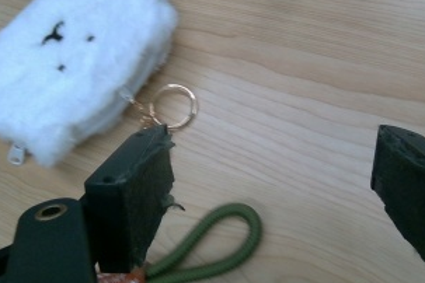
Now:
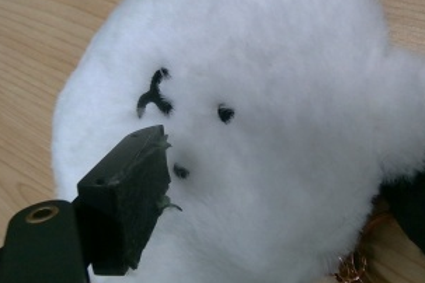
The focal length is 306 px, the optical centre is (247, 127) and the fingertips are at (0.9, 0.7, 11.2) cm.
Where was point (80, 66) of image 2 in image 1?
[9, 23]
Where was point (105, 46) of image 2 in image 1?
[29, 10]
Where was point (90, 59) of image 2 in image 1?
[17, 18]
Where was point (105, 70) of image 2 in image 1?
[26, 22]
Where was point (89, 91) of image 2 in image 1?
[13, 34]
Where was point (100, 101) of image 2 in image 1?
[19, 38]
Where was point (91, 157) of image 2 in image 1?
[8, 66]
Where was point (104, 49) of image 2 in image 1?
[27, 11]
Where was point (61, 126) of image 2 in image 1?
out of view
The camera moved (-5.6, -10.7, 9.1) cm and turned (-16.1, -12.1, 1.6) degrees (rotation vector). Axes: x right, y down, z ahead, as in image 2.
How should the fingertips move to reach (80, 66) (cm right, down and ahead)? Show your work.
Same point in image 1: (9, 23)
Lens distortion: small
With the camera's turn undone = (9, 23) rotated by (16.1, 12.1, -1.6) degrees = (72, -57)
Shift in y = -57 - 66 = -123 px
Pixels from centre = -57 - 127 = -184 px
Depth = (focal length · move down - pixels from centre · move ahead) / shift = (306 · (-10.7) - (-184) · 9.1) / (-123) = (-3274.2 - (-1674.4)) / (-123) = -1599.8 / (-123) = 13.0 cm
Right of the camera = (x - centre x) · depth / focal length = (80 - 247) · 13.0 / 306 = -7.1 cm
Down from the camera = (y - centre y) · depth / focal length = (66 - 127) · 13.0 / 306 = -2.6 cm
From the fingertips = (right, down, depth) - fingertips = (-7.1, -2.6, 13.0) - (0.9, 0.7, 11.2) = (-8.0, -3.3, 1.8) cm
Between the fingers? no
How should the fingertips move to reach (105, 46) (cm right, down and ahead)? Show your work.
Same point in image 1: (29, 10)
Lens distortion: small
With the camera's turn undone = (29, 10) rotated by (16.1, 12.1, -1.6) degrees = (87, -74)
Shift in y = -74 - 46 = -120 px
Pixels from centre = -74 - 127 = -201 px
Depth = (focal length · move down - pixels from centre · move ahead) / shift = (306 · (-10.7) - (-201) · 9.1) / (-120) = (-3274.2 - (-1829.1)) / (-120) = -1445.1 / (-120) = 12.0 cm
Right of the camera = (x - centre x) · depth / focal length = (105 - 247) · 12.0 / 306 = -5.6 cm
Down from the camera = (y - centre y) · depth / focal length = (46 - 127) · 12.0 / 306 = -3.2 cm
From the fingertips = (right, down, depth) - fingertips = (-5.6, -3.2, 12.0) - (0.9, 0.7, 11.2) = (-6.5, -3.9, 0.8) cm
Between the fingers? no
